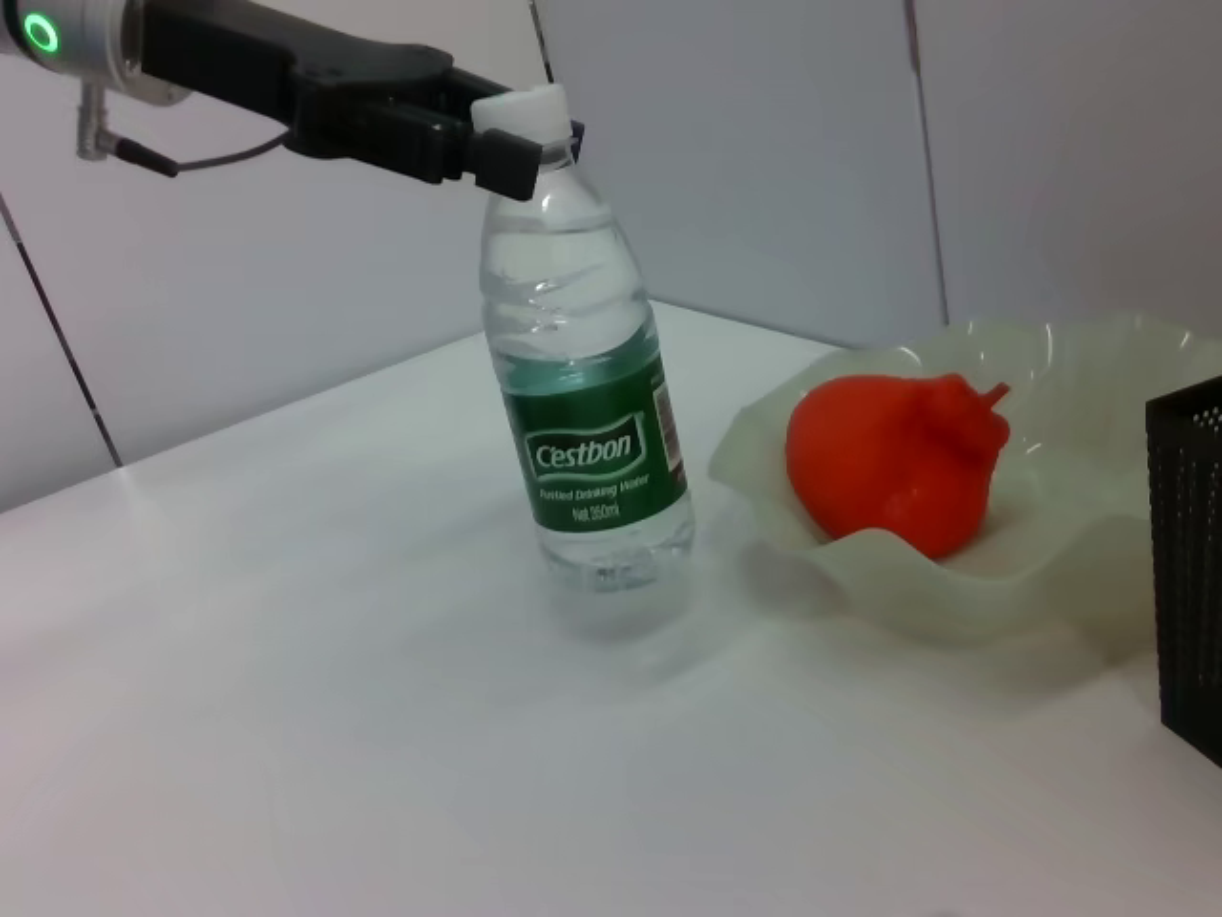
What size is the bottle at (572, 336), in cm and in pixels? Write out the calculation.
Physical size ≈ 20.3 cm
Endpoints: (512, 92), (635, 585)
Size in the image = √((635 − 512)² + (585 − 92)²) = 508 px
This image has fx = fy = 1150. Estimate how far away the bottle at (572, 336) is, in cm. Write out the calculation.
Depth = focal length × physical size ÷ size in the image = 1150 × 20.3 ÷ 508 = 46.0 cm
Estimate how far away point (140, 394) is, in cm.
83.2
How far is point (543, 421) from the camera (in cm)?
44.1
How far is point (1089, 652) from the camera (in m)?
0.40
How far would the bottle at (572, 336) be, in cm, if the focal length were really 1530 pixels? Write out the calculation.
Depth = focal length × physical size ÷ size in the image = 1530 × 20.3 ÷ 508 = 61.1 cm
